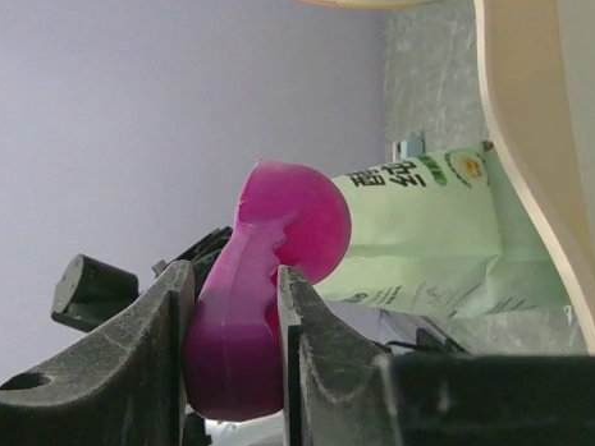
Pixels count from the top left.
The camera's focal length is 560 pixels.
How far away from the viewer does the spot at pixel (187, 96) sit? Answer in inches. About 36.2 inches.
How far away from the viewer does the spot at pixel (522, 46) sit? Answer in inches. About 13.0 inches.
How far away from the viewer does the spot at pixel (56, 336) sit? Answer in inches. About 37.0 inches.
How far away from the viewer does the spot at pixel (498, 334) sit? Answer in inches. About 24.4 inches.
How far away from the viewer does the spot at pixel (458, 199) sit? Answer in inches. About 15.1 inches.
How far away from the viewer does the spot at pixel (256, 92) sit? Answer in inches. About 36.8 inches.
